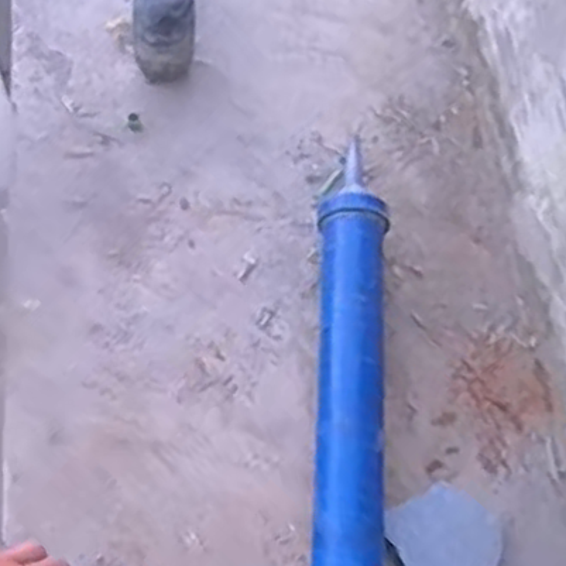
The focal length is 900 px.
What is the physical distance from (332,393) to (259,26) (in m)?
0.439

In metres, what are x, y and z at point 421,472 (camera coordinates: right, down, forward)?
(0.111, 0.156, 0.775)

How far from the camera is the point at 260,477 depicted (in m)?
0.757

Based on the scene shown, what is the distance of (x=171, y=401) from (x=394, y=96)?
39.7 cm

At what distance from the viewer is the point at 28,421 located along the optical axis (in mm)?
751

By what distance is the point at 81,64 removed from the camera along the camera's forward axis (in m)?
0.926

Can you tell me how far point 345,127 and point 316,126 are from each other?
28 millimetres

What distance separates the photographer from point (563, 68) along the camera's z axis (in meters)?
0.773

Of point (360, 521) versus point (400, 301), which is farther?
point (400, 301)

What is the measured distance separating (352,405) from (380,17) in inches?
18.42

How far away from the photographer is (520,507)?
30.52 inches

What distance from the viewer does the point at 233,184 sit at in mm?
881

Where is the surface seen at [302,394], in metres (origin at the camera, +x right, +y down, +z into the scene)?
(0.015, 0.097, 0.796)

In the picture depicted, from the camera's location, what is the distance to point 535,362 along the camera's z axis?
83.1cm

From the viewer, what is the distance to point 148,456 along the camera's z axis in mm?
753

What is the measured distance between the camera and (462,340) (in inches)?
33.07

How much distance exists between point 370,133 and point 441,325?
0.211 meters

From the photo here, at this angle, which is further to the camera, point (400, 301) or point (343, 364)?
point (400, 301)

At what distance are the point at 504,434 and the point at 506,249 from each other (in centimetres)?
17.3

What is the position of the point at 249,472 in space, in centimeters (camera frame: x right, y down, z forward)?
(-3.0, 15.8, 75.8)
